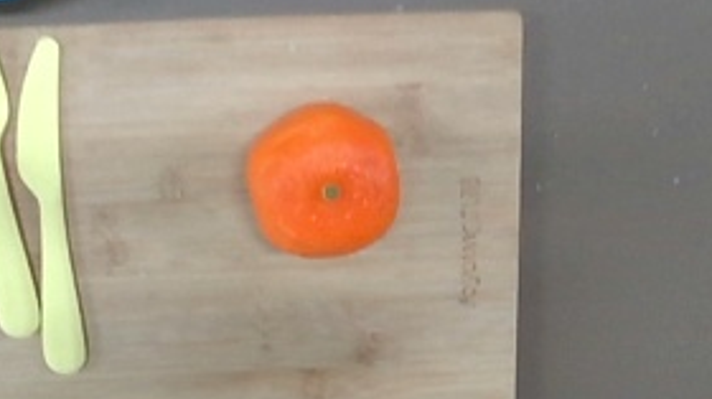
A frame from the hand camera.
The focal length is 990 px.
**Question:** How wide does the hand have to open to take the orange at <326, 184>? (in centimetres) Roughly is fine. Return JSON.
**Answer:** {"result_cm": 7}

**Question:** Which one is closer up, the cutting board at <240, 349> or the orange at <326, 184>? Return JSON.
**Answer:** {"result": "orange"}

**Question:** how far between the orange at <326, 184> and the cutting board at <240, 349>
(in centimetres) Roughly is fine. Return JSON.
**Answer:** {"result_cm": 12}

